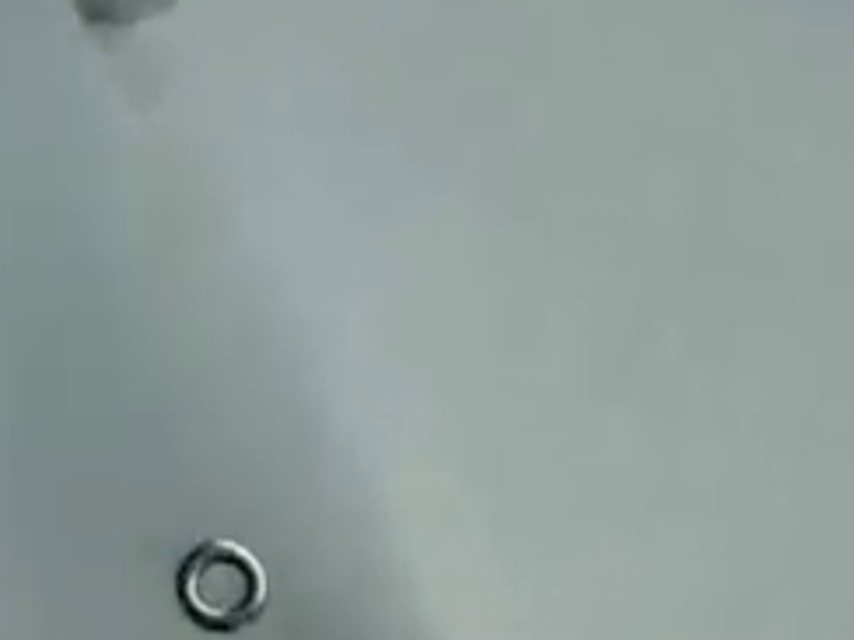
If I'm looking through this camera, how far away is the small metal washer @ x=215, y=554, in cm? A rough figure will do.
~16 centimeters
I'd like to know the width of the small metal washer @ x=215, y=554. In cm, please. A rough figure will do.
~2 centimeters
